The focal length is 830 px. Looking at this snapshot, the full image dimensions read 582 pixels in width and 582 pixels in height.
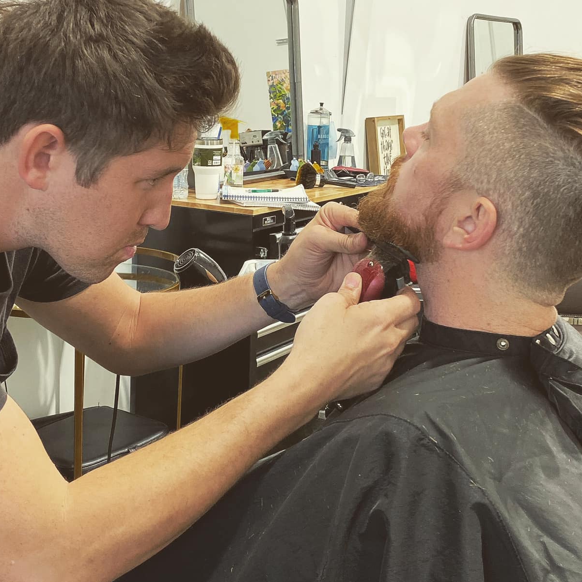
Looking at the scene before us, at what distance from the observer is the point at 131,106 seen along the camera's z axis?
100cm

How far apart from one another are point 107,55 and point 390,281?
0.62 meters

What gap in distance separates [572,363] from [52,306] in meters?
0.91

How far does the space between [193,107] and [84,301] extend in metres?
0.59

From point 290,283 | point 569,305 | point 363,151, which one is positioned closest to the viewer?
point 290,283

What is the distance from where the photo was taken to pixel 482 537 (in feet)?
3.44

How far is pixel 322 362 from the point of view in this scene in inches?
46.0

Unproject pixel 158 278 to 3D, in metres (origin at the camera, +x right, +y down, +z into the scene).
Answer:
(-0.43, -0.04, 2.67)

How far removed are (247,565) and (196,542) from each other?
0.09 meters

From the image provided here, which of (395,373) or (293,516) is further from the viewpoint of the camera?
(395,373)

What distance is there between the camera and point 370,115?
14.6ft

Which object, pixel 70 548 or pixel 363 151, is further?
pixel 363 151

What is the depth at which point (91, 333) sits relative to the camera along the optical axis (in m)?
1.56

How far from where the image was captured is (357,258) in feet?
4.93

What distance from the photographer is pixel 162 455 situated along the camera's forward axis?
1080 mm

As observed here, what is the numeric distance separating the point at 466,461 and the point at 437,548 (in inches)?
4.4

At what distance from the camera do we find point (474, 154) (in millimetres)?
1237

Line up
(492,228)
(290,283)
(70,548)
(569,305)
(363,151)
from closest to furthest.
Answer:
1. (70,548)
2. (492,228)
3. (290,283)
4. (569,305)
5. (363,151)

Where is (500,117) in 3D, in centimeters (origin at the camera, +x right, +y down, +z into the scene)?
(31, -25, 121)

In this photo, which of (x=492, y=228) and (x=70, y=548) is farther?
(x=492, y=228)

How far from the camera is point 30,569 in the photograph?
962mm

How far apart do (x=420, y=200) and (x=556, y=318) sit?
0.30 metres

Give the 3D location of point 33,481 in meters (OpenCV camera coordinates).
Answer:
(-0.29, 0.22, 0.96)
